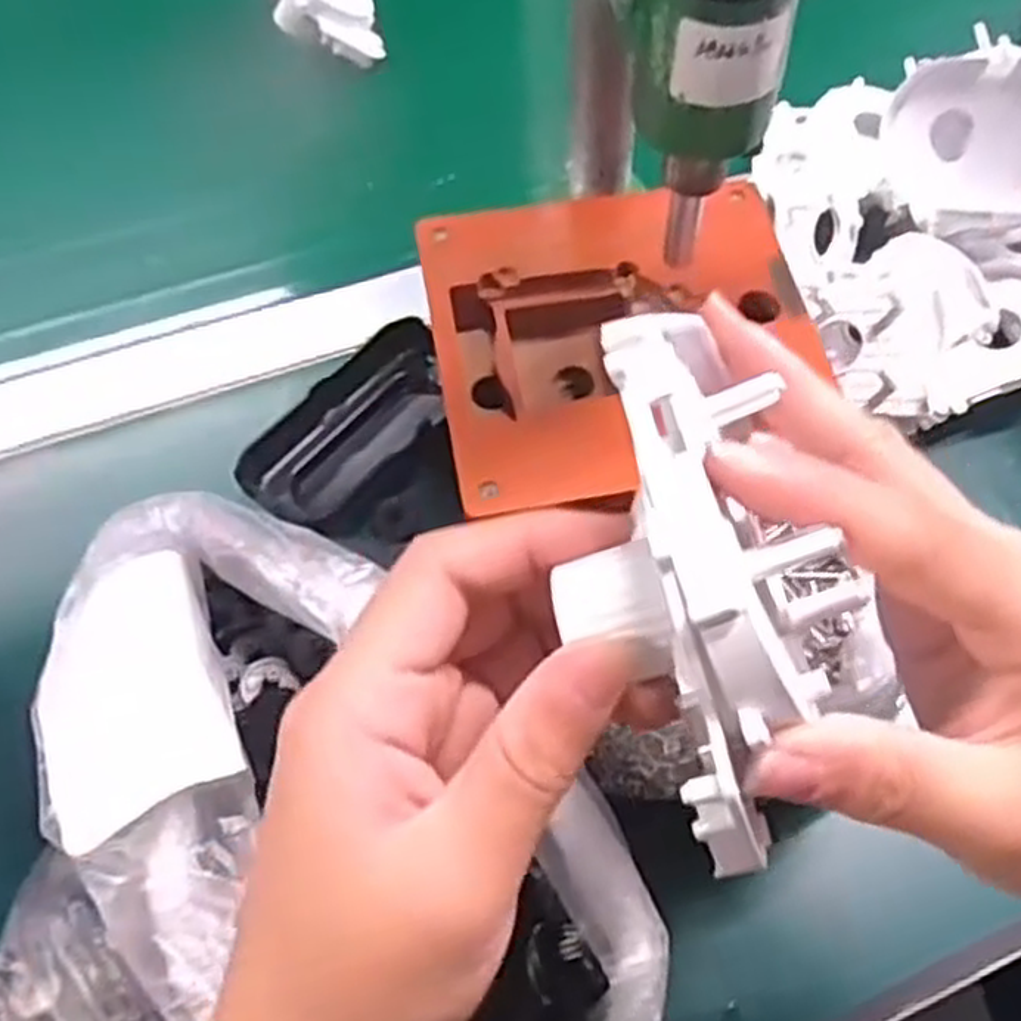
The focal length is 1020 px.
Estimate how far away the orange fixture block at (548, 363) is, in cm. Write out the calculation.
Endpoints: (440, 382), (817, 327)
True size ≈ 16.0 cm
Size in pixels = √((817 - 440)² + (382 - 327)²) = 381 px
Distance = focal length · true size / size in pixels = 1020 · 16.0 / 381 = 42.8 cm
